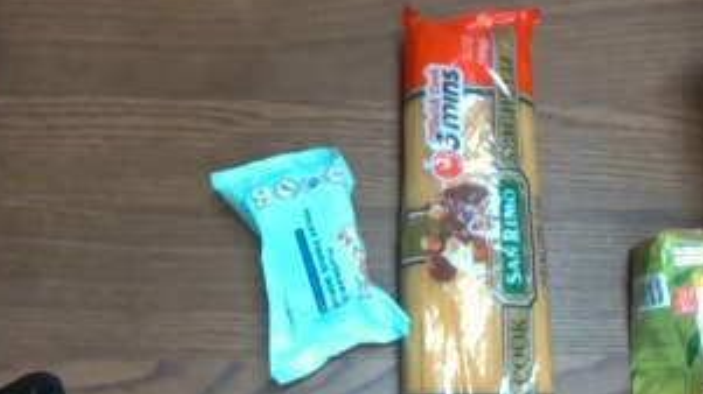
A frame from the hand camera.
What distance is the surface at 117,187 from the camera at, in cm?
About 47.4 centimetres.
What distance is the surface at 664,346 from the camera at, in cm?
About 41.2 centimetres.
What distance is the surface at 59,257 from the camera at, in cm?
About 46.0 centimetres.
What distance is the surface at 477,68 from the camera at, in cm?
About 45.4 centimetres.
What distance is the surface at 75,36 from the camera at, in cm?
About 51.1 centimetres.
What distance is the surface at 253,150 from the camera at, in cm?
About 48.1 centimetres.
